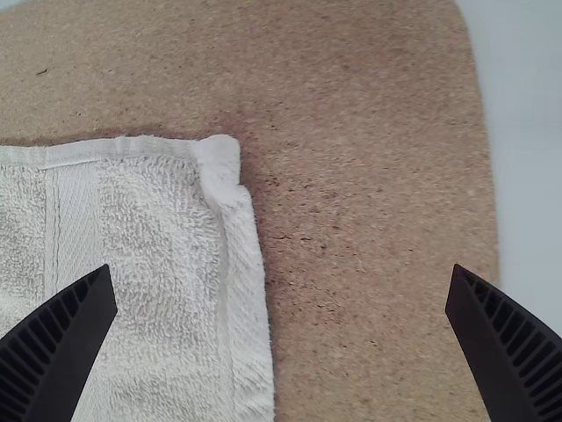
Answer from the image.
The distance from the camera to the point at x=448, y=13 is 0.165 meters.
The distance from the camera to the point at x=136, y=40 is 0.173 meters.
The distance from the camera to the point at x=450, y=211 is 0.158 meters.
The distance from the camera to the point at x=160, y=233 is 0.162 meters.
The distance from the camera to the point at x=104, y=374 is 0.159 meters.
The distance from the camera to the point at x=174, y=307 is 0.158 meters.
